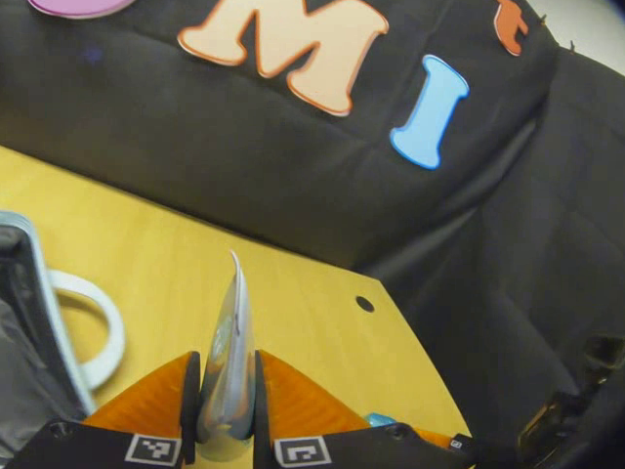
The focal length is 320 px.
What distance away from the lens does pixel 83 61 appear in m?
0.35

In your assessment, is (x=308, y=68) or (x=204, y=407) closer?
(x=204, y=407)

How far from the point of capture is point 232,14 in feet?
1.30

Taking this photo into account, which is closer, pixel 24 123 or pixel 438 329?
pixel 24 123

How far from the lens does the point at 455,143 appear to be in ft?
2.30

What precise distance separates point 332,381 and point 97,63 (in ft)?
2.35

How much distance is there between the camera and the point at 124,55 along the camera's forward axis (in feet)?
1.22

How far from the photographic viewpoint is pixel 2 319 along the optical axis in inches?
7.05

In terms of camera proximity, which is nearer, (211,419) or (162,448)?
(162,448)

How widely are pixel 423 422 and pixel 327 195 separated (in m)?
0.56

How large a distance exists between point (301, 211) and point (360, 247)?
0.23 meters

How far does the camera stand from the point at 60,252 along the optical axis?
0.33 metres

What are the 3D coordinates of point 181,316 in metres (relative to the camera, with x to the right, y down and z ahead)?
(-0.174, 0.130, 0.387)

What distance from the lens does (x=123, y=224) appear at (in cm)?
47.8

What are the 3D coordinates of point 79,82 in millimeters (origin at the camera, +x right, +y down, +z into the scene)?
(-385, -308, 369)

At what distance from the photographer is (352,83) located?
0.54 meters

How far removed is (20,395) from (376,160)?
729 millimetres

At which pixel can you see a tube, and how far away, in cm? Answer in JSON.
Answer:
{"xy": [231, 357], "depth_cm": 10.6}
